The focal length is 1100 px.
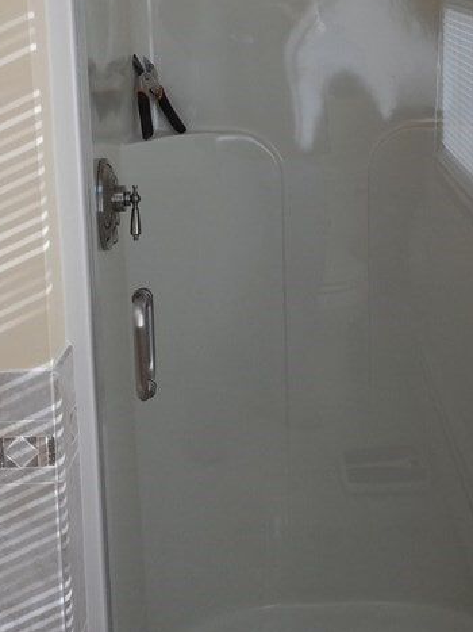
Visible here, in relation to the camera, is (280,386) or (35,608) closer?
(35,608)

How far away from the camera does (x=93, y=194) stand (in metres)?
1.83

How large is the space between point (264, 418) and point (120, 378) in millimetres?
383

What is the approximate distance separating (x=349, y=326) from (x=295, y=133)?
1.37 feet

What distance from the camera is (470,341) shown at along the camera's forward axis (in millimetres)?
2155

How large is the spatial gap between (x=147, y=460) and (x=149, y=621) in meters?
0.33

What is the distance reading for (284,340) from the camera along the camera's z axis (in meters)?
2.27

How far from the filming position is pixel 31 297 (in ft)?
5.47

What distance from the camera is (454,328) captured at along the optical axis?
7.13 feet

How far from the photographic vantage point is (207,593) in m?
2.36

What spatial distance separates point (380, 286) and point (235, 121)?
447 millimetres

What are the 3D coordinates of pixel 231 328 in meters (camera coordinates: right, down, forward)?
(-0.01, 0.02, 2.23)

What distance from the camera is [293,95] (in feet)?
6.78

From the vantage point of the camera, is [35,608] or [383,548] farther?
[383,548]

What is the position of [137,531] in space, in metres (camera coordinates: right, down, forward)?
(-0.19, 0.41, 2.21)

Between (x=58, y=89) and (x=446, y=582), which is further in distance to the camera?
(x=446, y=582)

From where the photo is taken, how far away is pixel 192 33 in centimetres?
202

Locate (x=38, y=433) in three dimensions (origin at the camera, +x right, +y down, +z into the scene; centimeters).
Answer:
(-30, 17, 172)

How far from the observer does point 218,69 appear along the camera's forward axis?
2053 mm

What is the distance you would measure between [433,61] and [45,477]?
1009mm

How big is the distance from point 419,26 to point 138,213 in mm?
638
